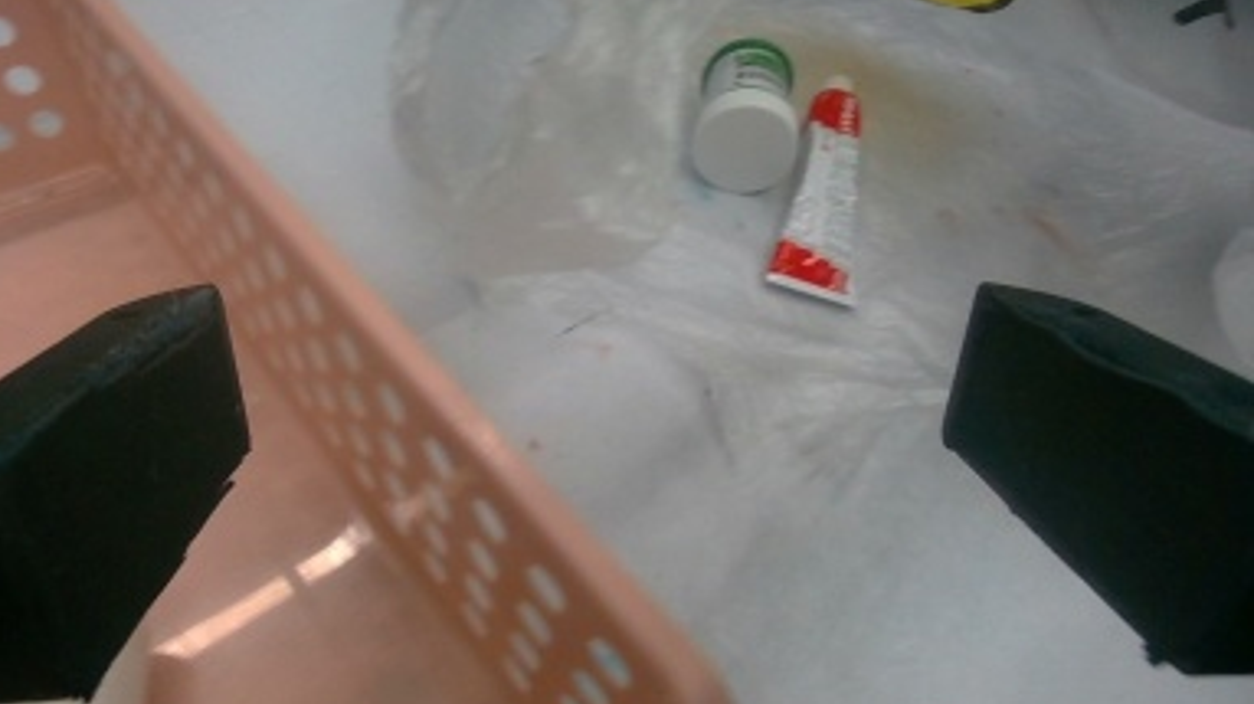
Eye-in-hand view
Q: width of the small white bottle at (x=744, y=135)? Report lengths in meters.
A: The width across the small white bottle at (x=744, y=135) works out to 0.037 m.
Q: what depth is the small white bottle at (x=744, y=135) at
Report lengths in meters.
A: The small white bottle at (x=744, y=135) lies at roughly 0.273 m from the camera.
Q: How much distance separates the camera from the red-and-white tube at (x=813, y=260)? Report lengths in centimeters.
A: Looking through the camera, the red-and-white tube at (x=813, y=260) is about 26.2 cm away.
